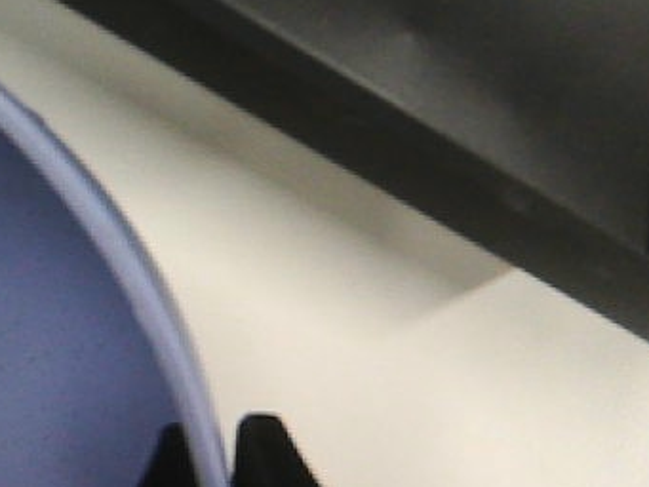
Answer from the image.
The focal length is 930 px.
<question>How much deeper does the spot at <326, 21> sit in the image than the spot at <18, 240>, in centimetres? Roughly is fine. Use a full sentence.</question>
<answer>Along the viewing axis, the spot at <326, 21> lies beyond the spot at <18, 240> by 9 cm.</answer>
<question>How much deeper does the spot at <619, 56> sit in the image than the spot at <255, 470>, in centimetres? Roughly is fine. Use a full sentence.</question>
<answer>Along the viewing axis, the spot at <619, 56> lies beyond the spot at <255, 470> by 15 cm.</answer>
<question>How much deeper does the spot at <40, 111> sit in the image than the spot at <579, 4>, in centimetres? Roughly is fine. Use a full sentence.</question>
<answer>Along the viewing axis, the spot at <40, 111> lies beyond the spot at <579, 4> by 5 cm.</answer>
<question>How much distance lies between the spot at <326, 21> and the spot at <98, 145>, point to point, in centimetres? Roughly is fine. Use a full sentence.</question>
<answer>Measured point to point, the spot at <326, 21> and the spot at <98, 145> are 11 cm apart.</answer>
<question>At what distance from the camera does the spot at <98, 145> appear, in centimetres? Roughly is fine. Tell me briefly.</question>
<answer>The depth at the spot at <98, 145> is 30 cm.</answer>
<question>Please estimate how far the spot at <579, 4> lies from the spot at <18, 240>. In centimetres, please. Roughly is fine. Use a full sentence.</question>
<answer>The 3D distance between the spot at <579, 4> and the spot at <18, 240> comes to 17 cm.</answer>
<question>I need the actual distance from the spot at <619, 56> to the spot at <40, 111>, not the on-screen one. In centimetres, please. Roughly is fine. Use a full sentence.</question>
<answer>The vector from the spot at <619, 56> to the spot at <40, 111> has a length of 17 cm.</answer>
